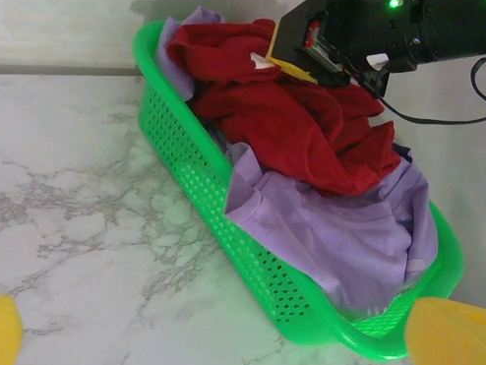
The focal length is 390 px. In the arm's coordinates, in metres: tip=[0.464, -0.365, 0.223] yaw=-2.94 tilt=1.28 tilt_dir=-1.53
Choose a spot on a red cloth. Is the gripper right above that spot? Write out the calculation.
Red cloth: pixel (307, 132)
Going straight down, the gripper lands: below the picture
Gap right in the picture: about 0.117 m
Gap up in the picture: about 0.210 m
Picture right, in the arm's axes = (cos(yaw), sin(yaw)) = (cos(-2.94), sin(-2.94)) = (-0.980, -0.200)
Picture up, in the arm's axes = (-sin(yaw), cos(yaw)) = (0.200, -0.980)
Move = gap right * picture right + gap up * picture up = 0.117 * (-0.980, -0.200) + 0.210 * (0.200, -0.980) = (-0.073, -0.229) m
Target = tip + move = (0.464, -0.365) + (-0.073, -0.229) = (0.391, -0.594) m
Length of the move = sqrt((-0.073)^2 + (-0.229)^2) = 0.240 m
Lined up (within 0.02 m)? 0.240 >= 0.02, so no
